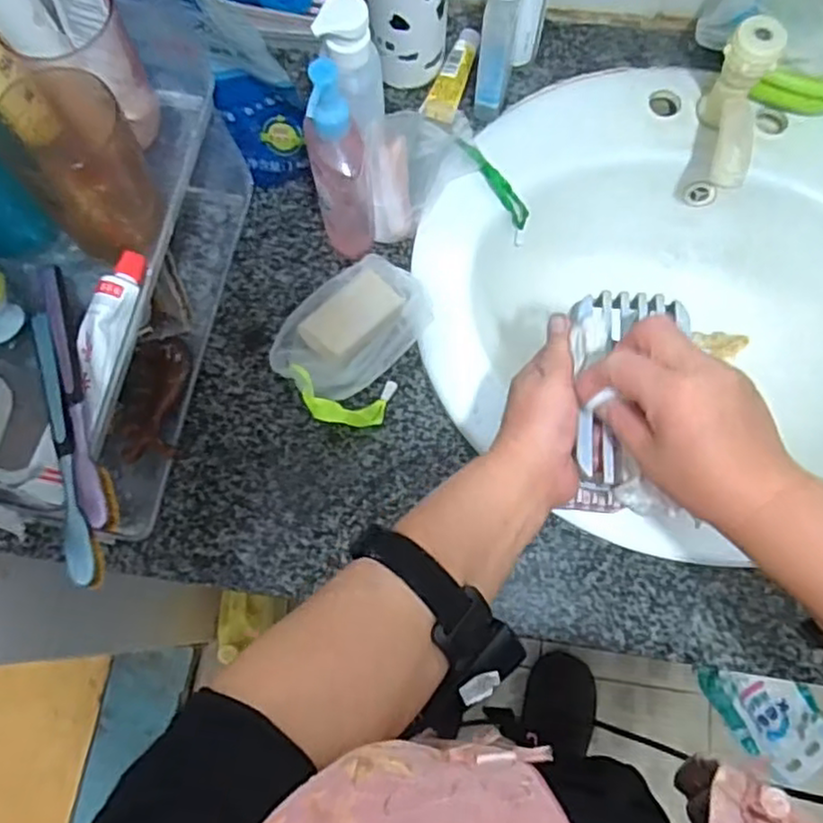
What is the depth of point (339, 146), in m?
0.502
